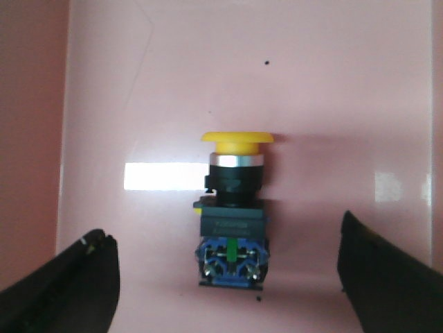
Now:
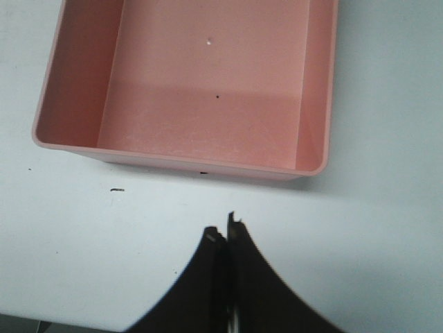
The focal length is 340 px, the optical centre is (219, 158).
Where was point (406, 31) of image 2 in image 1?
out of view
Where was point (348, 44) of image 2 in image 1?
out of view
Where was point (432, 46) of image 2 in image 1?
out of view
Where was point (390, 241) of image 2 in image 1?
out of view
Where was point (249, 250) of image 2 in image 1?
on the gripper
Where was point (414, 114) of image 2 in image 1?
out of view
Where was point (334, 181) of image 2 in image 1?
out of view
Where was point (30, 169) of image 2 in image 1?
out of view
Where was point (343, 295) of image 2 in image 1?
out of view
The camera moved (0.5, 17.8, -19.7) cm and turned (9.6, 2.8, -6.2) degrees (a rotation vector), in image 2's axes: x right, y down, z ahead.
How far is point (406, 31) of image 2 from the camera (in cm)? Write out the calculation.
In image 1: out of view, so can't triangulate
Estimated depth ≈ 39.1 cm
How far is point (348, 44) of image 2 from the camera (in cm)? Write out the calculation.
In image 1: out of view, so can't triangulate
Estimated depth ≈ 39.2 cm
